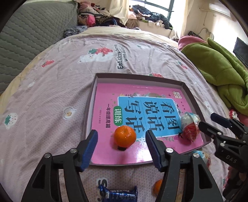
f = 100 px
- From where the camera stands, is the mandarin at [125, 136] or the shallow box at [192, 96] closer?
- The mandarin
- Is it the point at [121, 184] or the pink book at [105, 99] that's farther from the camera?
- The pink book at [105, 99]
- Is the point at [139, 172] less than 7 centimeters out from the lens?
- No
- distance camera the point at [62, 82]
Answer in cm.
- 25.1 centimeters
